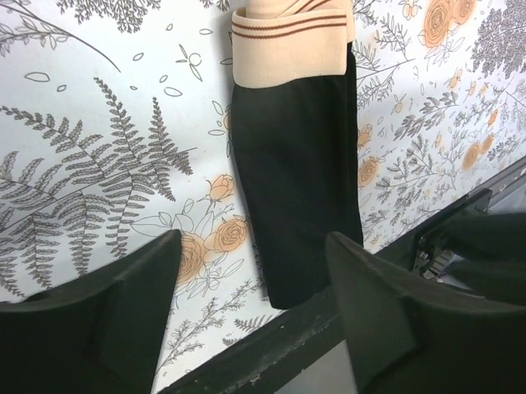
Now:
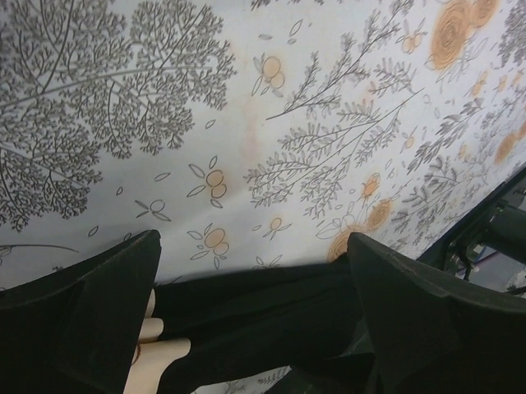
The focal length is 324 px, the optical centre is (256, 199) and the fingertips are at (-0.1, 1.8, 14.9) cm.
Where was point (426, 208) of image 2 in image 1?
[404, 186]
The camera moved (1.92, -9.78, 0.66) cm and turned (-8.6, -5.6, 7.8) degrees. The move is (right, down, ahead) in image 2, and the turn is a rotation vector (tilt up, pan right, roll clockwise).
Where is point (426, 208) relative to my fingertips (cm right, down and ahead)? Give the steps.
Same point in image 1: (404, 186)
Lens distortion: small
With the camera's turn undone = (404, 186) rotated by (8.6, 5.6, -7.8) degrees = (441, 111)
Shift in y = 111 - 208 = -97 px
Pixels from centre = 111 - 199 = -88 px
Depth = (focal length * move down - pixels from centre * move ahead) / shift = (324 * (-9.78) - (-88) * 0.66) / (-97) = (-3168.72 - (-58.08)) / (-97) = -3110.64 / (-97) = 32.1 cm
Right of the camera ≈ 17.0 cm
Down from the camera ≈ 0.8 cm
Offset = (right, down, depth) - fingertips = (17.0, 0.8, 32.1) - (-0.1, 1.8, 14.9) = (17.1, -1.0, 17.2) cm
Between the fingers? no
